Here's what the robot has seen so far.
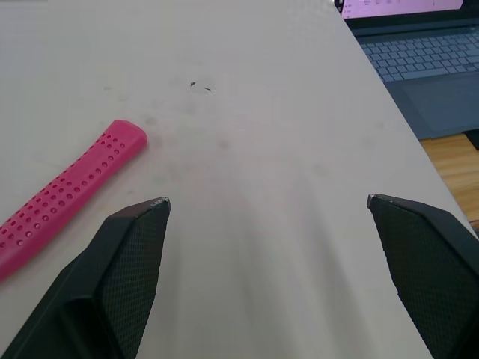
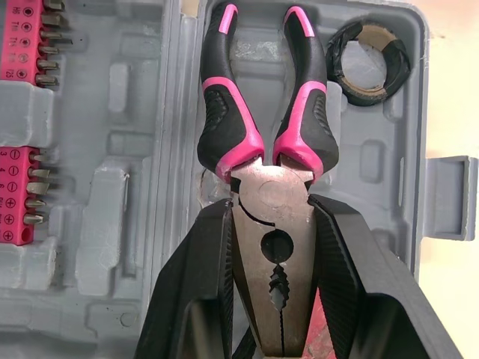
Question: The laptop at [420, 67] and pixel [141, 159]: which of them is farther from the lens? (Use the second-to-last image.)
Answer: The laptop at [420, 67]

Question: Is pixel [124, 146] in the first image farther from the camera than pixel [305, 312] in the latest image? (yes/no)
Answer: Yes

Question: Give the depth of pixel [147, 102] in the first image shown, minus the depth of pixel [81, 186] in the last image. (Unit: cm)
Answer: 8.8 cm

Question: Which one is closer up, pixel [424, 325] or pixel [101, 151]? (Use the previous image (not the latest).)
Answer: Pixel [424, 325]

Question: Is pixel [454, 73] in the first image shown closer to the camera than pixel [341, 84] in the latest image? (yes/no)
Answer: No

